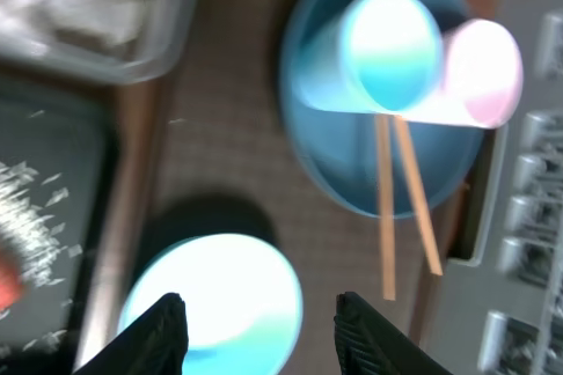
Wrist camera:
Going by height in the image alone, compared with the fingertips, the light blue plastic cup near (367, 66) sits higher.
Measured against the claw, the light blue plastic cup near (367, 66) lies right.
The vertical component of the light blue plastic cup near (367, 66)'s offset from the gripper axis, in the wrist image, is 2.5 cm up.
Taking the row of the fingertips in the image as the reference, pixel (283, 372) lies below it.
